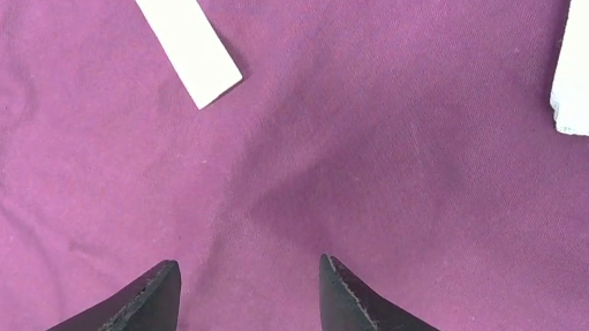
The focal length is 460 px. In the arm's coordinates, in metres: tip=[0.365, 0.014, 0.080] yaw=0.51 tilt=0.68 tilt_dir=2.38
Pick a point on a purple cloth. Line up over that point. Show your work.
Purple cloth: at (385, 140)
Where the gripper would land: (280, 228)
Error right in the image: about 0.042 m
Error up in the image: about 0.038 m
Image right, in the arm's axes = (cos(yaw), sin(yaw)) = (cos(0.51), sin(0.51)) = (0.873, 0.488)
Image up, in the arm's axes = (-sin(yaw), cos(yaw)) = (-0.488, 0.873)
Move = error right * image right + error up * image up = 0.042 * (0.873, 0.488) + 0.038 * (-0.488, 0.873) = (0.018, 0.054) m
New position = tip + move = (0.365, 0.014) + (0.018, 0.054) = (0.383, 0.068) m
Length of the move = sqrt(0.018^2 + 0.054^2) = 0.057 m
Lined up to begin with (within 0.02 m)? 0.057 >= 0.02, so no
